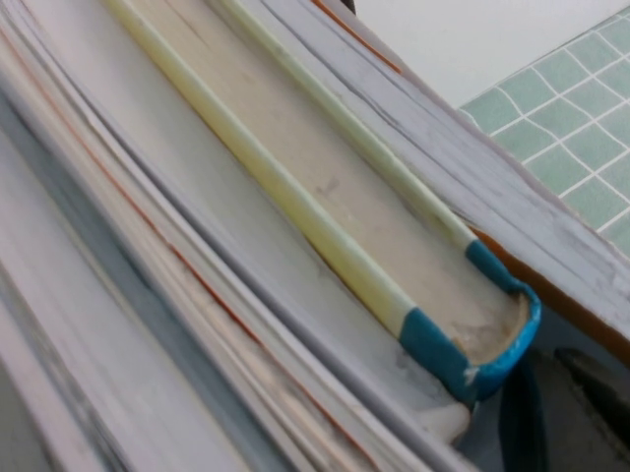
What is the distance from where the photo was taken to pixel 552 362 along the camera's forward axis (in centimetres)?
10.6

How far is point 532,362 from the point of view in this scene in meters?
0.105

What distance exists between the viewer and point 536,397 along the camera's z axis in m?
0.094

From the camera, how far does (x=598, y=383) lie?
0.098m

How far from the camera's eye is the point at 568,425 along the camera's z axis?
8.6 cm
